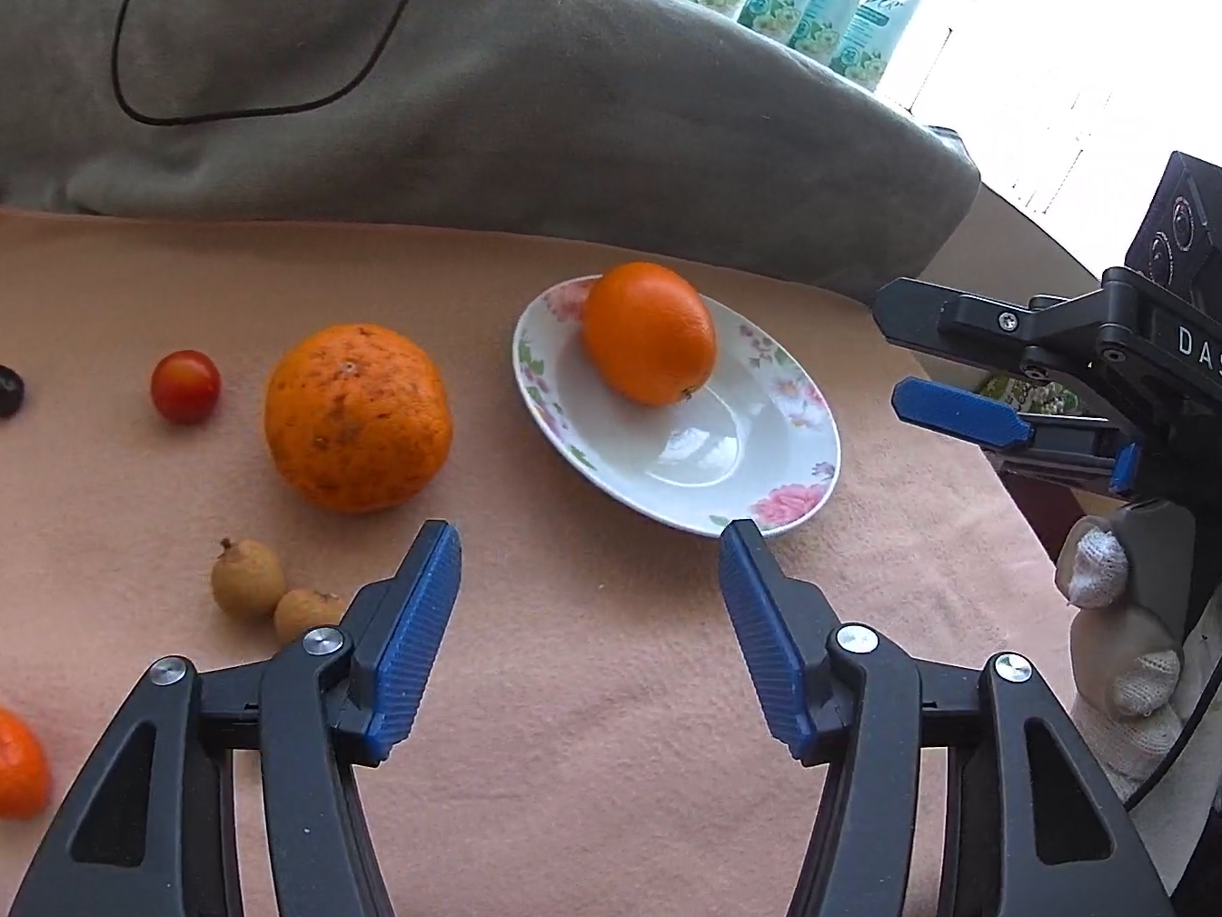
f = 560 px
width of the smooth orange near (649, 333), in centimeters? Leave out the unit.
6.5
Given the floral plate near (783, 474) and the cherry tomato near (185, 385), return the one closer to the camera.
cherry tomato
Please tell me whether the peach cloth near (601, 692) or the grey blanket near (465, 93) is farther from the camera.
grey blanket
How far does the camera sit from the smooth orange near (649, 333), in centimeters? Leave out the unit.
26.0
